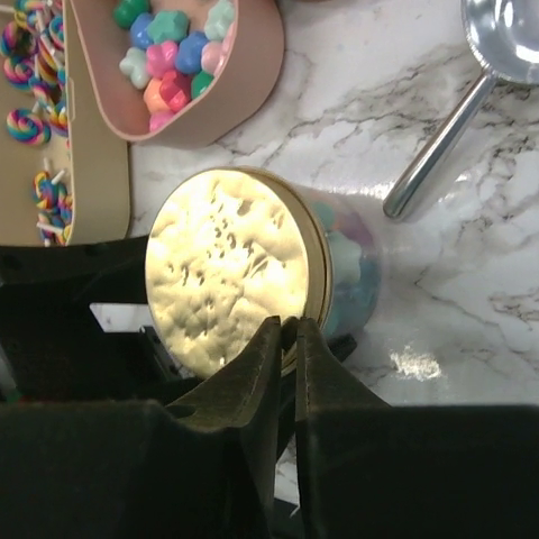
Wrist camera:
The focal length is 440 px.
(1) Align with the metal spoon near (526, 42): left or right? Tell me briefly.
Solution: Right.
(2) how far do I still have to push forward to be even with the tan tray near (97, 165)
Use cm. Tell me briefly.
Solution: Around 13.5 cm to go.
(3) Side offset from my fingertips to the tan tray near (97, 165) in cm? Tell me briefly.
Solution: About 11.8 cm to the left, I think.
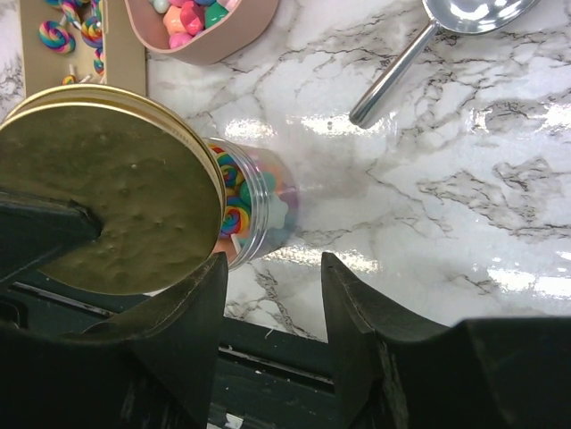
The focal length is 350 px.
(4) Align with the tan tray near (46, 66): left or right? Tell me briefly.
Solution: Left.
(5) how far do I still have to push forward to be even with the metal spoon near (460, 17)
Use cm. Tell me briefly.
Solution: Around 10.6 cm to go.
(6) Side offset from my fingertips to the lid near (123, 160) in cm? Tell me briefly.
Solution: About 4.9 cm to the left, I think.
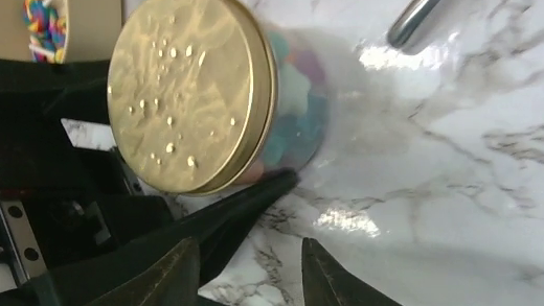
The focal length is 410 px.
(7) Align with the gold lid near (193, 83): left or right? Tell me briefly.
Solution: Left.
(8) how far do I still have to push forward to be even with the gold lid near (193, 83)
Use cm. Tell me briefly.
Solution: Around 5.3 cm to go.
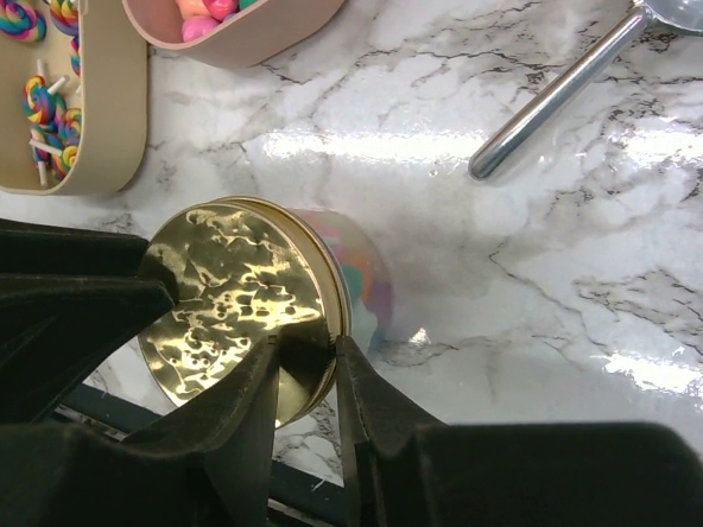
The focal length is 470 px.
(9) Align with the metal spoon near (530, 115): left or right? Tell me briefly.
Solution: Right.
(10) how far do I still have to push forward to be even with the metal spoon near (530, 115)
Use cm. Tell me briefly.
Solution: Around 5.8 cm to go.
